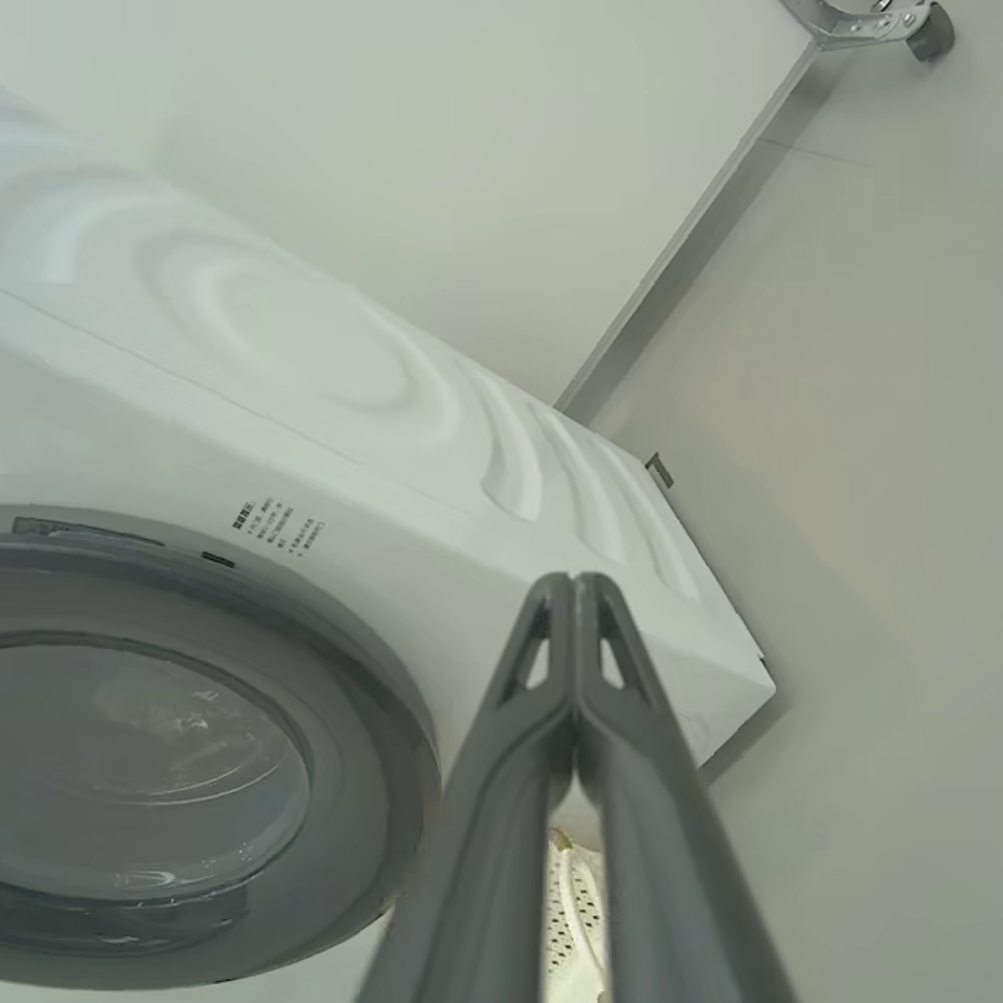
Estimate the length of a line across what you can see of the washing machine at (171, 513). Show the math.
Actual size ≈ 69.9 cm
Edge pixels: (110, 988), (211, 210)
Size in the image = √((211 - 110)² + (988 - 210)²) = 785 px
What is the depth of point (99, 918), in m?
0.606
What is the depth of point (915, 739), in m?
0.533
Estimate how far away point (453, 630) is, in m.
0.503
